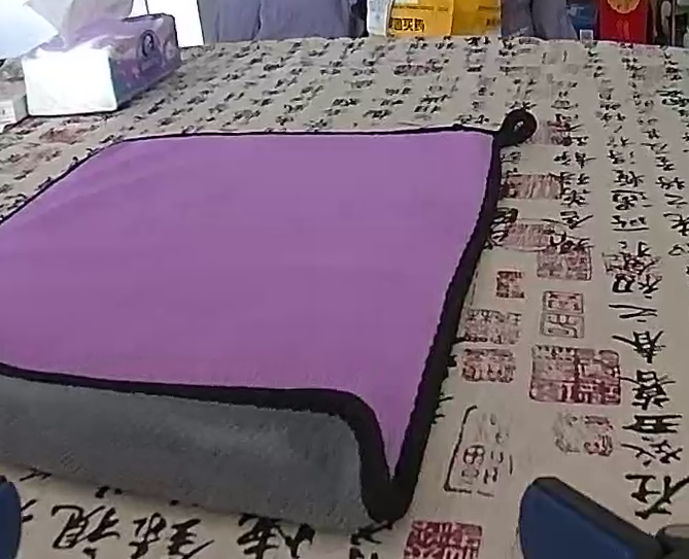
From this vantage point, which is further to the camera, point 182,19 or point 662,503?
point 182,19

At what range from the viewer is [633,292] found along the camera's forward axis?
332mm

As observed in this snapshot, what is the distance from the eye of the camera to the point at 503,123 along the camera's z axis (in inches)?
19.61

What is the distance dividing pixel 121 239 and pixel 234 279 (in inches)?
3.58

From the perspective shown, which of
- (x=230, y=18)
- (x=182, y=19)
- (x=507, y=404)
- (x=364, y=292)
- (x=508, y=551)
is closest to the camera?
(x=508, y=551)

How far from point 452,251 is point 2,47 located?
353.3cm

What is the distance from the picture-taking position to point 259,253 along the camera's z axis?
384mm

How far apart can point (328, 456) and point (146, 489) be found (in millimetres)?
64

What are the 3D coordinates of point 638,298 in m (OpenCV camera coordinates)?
(0.133, 0.008, 0.328)

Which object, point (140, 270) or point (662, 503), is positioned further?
point (140, 270)

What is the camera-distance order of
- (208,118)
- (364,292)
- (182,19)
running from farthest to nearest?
(182,19) → (208,118) → (364,292)

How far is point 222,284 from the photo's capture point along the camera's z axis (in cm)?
36.2

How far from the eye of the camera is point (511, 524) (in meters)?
0.225

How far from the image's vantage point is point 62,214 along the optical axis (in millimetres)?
454

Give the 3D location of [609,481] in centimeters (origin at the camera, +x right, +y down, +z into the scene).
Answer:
(8.8, 6.5, 23.5)

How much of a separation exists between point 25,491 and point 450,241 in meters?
0.229

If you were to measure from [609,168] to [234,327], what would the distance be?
262 mm

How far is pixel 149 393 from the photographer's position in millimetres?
277

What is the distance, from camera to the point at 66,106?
2.170 feet

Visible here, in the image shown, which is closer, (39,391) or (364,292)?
(39,391)

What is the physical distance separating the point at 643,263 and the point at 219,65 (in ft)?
1.762

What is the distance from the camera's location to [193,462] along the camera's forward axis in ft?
0.785

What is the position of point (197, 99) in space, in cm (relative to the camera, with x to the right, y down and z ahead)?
(-12.9, -16.1, 66.1)
